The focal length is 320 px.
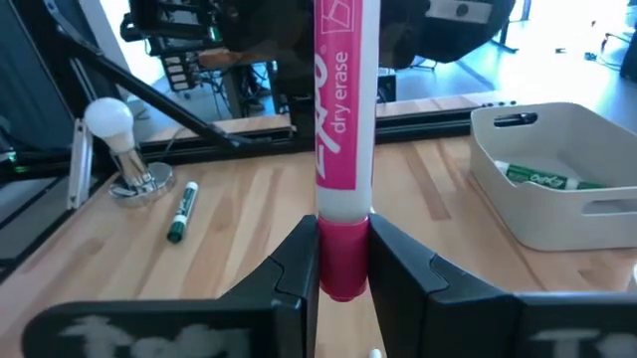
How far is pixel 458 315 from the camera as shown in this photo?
5.1 centimetres

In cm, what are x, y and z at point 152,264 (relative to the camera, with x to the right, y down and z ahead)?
(-19.3, 10.3, 38.1)

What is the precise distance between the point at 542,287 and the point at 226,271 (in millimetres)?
312

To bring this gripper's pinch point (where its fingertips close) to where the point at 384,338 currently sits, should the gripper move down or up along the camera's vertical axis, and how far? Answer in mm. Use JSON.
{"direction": "down", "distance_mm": 24}

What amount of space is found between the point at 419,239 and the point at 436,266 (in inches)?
12.25

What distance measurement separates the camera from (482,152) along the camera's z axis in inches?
15.89

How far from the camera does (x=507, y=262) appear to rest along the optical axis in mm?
322

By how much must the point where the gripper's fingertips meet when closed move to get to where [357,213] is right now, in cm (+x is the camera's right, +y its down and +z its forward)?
(0.1, -0.8, -1.7)

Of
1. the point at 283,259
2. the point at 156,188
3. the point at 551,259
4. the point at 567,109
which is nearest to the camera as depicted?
the point at 283,259

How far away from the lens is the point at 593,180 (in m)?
0.390

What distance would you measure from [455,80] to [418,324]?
3402mm

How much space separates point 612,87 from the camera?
255.0cm

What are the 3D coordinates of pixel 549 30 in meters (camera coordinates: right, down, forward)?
(2.845, -1.788, 3.918)

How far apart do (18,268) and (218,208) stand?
0.249 m

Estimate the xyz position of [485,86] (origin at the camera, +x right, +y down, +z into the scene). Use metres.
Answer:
(1.485, -0.801, 2.843)

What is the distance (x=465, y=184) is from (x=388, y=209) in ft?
0.377

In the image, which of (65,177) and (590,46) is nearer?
(65,177)

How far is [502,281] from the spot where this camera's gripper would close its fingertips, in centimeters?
26.8

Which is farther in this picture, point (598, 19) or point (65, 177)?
point (598, 19)

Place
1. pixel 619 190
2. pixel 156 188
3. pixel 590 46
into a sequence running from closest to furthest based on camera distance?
pixel 619 190 → pixel 156 188 → pixel 590 46

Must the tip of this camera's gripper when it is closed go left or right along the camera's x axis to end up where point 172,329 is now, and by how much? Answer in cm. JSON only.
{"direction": "left", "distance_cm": 2.6}

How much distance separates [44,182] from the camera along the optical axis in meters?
0.594

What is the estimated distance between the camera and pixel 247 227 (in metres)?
0.417

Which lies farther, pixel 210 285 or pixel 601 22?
pixel 601 22

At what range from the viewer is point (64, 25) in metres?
0.471

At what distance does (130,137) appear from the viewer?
1.539 feet

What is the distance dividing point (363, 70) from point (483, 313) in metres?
0.060
